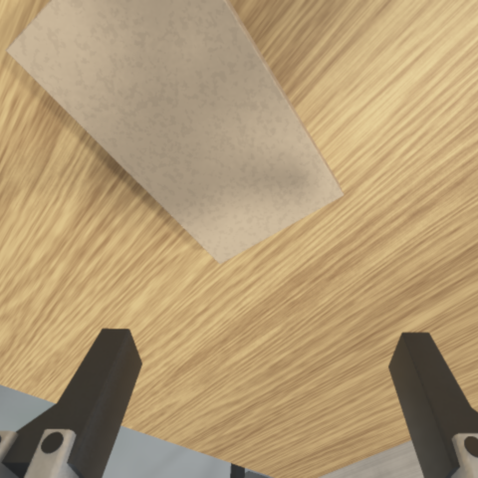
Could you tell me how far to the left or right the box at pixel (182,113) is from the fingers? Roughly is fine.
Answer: 5 centimeters left, approximately.
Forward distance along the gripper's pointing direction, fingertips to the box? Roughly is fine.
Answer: Still 14 centimeters.
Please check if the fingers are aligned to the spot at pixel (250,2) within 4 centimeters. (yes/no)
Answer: No.
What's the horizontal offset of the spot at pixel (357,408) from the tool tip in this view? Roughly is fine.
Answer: Estimate: 12 centimeters right.
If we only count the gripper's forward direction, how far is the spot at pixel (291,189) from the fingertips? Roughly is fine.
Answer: Something like 14 centimeters.
